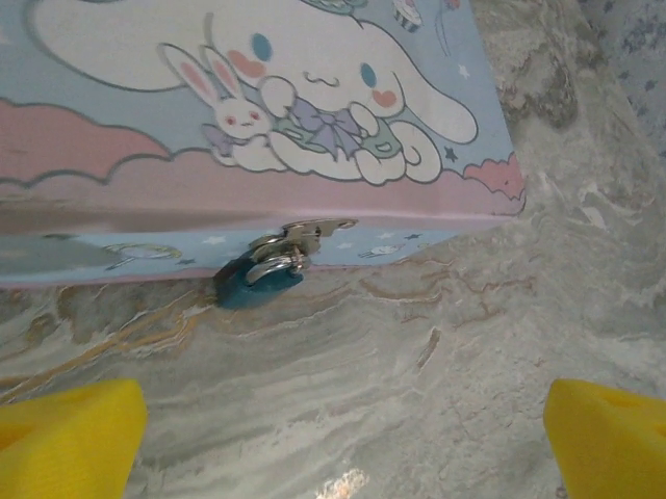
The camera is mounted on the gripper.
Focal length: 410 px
<question>Checking: how far is the tiny dark teal padlock at <260, 281> from my camera right now? In m, please.</question>
<answer>about 0.14 m</answer>
<question>How far sideways must you move the gripper to be aligned with the tiny dark teal padlock at <260, 281>? In m, please.</question>
<answer>left by 0.03 m</answer>
